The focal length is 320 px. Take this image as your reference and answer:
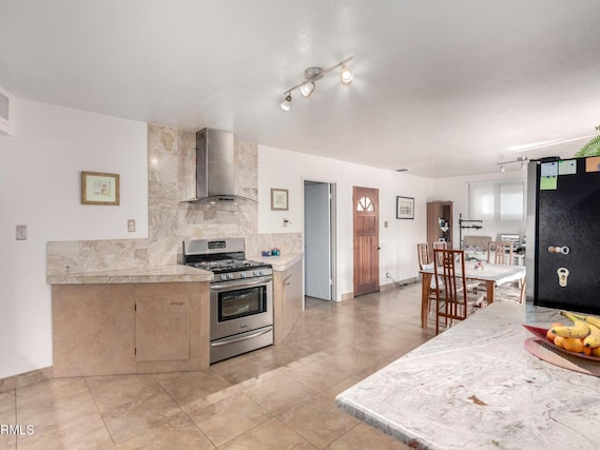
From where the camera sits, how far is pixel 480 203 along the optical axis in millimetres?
6905

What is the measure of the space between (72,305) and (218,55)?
2375mm

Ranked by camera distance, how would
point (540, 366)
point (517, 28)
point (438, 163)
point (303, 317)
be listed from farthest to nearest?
point (438, 163) → point (303, 317) → point (517, 28) → point (540, 366)

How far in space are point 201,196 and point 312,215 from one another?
7.72 ft

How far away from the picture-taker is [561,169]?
1.63m

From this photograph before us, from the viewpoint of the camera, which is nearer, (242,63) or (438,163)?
(242,63)

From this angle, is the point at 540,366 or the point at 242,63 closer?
the point at 540,366

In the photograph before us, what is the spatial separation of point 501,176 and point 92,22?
720 cm

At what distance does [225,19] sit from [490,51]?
1.55 meters

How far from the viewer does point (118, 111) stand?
287 cm

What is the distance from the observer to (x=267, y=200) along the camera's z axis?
4272 millimetres

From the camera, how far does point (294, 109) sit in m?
2.88

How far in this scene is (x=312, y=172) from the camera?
15.9ft

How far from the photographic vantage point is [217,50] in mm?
1886

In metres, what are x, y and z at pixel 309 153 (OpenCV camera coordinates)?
(0.14, -1.07, 4.71)

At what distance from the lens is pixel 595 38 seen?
5.80 feet

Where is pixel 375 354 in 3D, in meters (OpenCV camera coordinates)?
(0.75, 1.29, 3.15)

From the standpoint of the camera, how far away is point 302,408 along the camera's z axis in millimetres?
2262

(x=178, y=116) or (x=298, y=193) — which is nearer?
(x=178, y=116)

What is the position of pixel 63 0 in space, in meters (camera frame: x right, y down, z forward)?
(-1.10, -1.04, 1.45)

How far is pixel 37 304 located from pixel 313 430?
245cm

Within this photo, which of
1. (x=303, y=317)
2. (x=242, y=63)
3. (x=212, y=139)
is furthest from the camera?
(x=303, y=317)

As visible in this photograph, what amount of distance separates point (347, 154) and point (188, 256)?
8.99 ft
